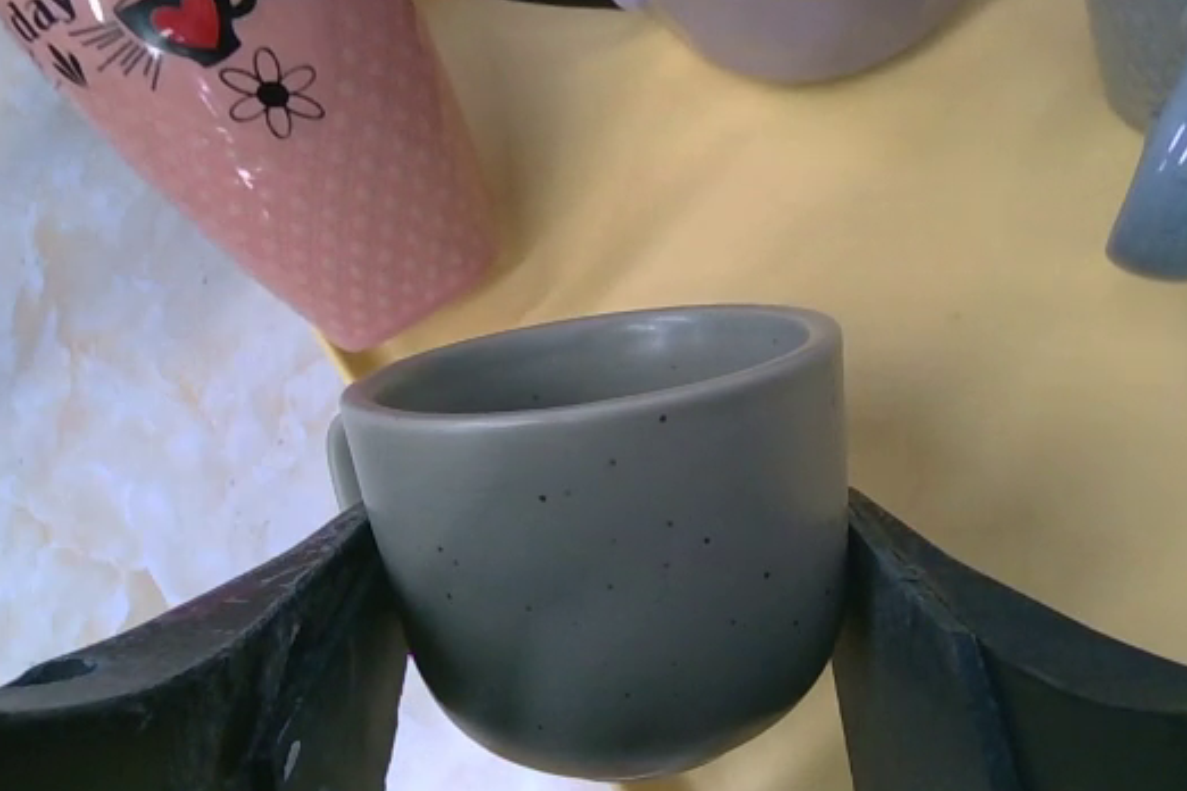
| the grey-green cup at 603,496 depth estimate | 9.1 centimeters. |
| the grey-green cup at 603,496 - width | 5.6 centimeters. |
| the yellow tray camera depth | 16.2 centimeters. |
